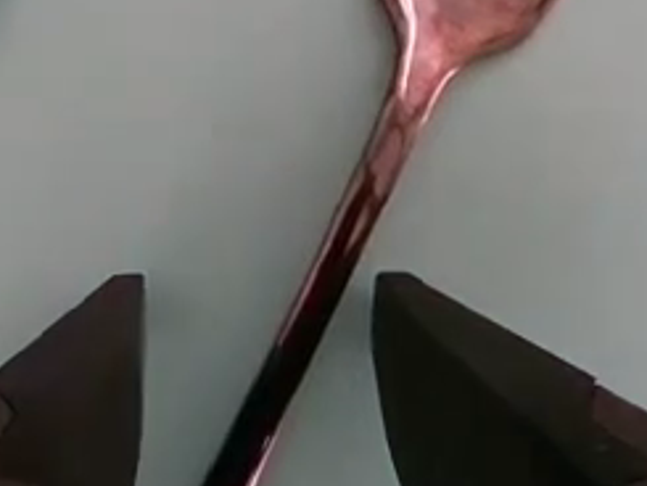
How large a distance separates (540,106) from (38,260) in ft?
0.215

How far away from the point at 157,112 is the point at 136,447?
0.134ft

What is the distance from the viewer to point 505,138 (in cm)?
11.1

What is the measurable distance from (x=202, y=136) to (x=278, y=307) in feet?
0.077

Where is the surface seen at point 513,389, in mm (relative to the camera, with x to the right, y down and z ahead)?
(16, 12, 78)

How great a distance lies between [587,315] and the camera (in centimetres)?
11.2

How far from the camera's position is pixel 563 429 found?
7.2cm

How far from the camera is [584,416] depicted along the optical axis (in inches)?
2.92

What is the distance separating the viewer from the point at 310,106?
108 millimetres

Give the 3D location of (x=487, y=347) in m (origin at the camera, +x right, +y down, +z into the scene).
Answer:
(0.015, 0.010, 0.088)

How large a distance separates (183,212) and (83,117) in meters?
0.018

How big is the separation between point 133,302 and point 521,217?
0.161 feet

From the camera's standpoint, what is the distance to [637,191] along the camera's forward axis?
0.112 metres

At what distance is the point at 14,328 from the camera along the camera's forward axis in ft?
0.342

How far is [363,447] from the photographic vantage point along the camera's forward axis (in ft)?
0.356

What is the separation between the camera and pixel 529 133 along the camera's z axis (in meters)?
0.111

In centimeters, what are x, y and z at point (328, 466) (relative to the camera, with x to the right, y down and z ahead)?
(0.0, 2.7, 10.8)

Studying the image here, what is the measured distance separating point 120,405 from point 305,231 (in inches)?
1.40
